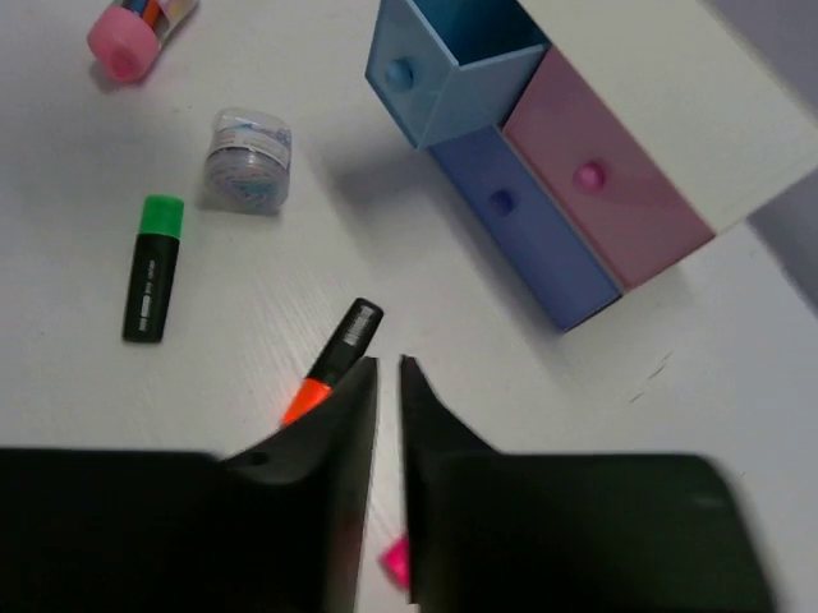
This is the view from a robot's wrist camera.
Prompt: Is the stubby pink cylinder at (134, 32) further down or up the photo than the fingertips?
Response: up

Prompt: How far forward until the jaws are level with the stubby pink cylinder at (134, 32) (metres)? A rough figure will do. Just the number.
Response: 0.32

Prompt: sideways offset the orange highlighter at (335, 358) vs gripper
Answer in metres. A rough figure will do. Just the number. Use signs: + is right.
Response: -0.04

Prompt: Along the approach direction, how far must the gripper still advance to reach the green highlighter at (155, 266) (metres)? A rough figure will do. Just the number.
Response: 0.15

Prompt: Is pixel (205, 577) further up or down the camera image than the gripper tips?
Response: down

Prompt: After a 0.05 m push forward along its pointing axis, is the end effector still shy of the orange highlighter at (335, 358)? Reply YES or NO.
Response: YES

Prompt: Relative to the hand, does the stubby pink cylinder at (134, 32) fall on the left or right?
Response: left

